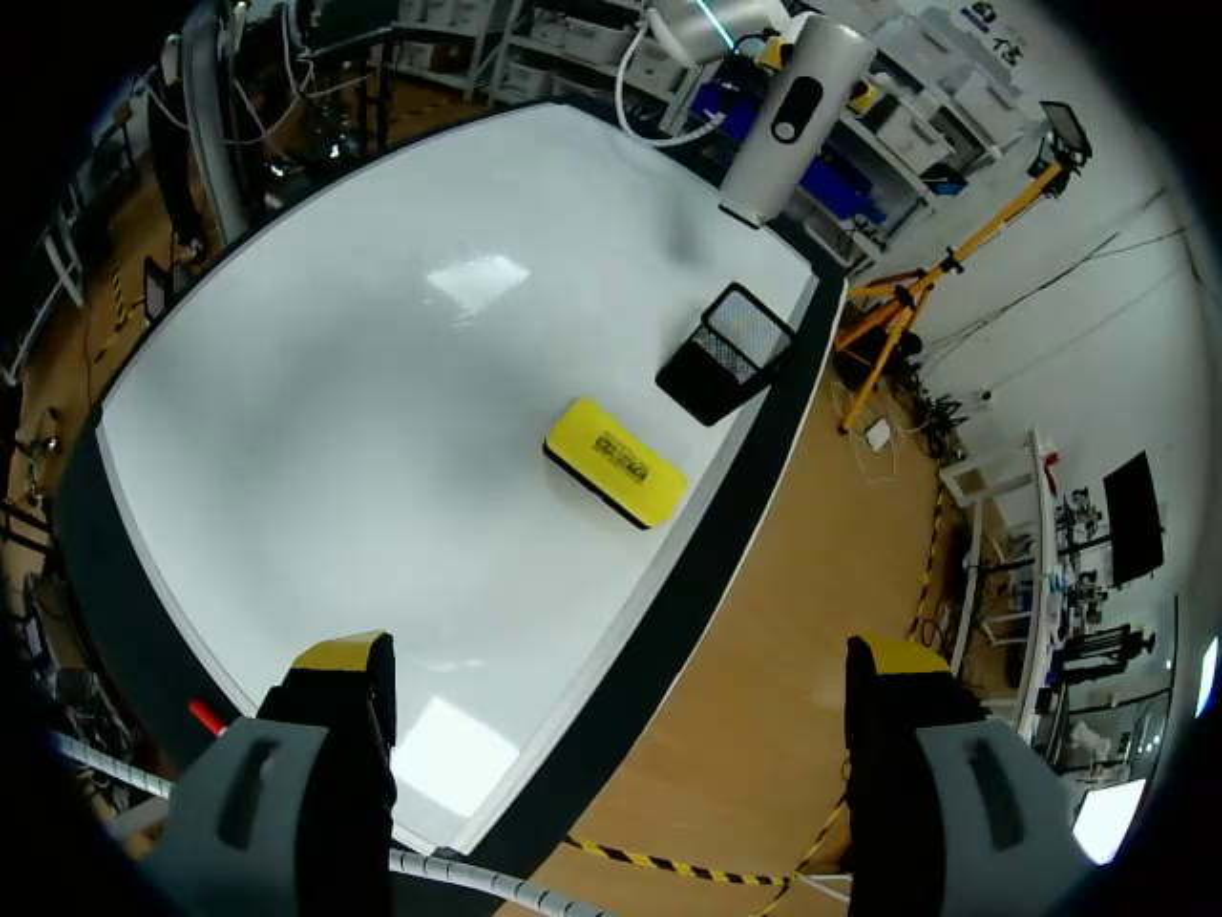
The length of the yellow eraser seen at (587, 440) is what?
10.9 centimetres.
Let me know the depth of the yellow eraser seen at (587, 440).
29.9 centimetres.
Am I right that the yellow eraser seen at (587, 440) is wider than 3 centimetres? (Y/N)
Y.
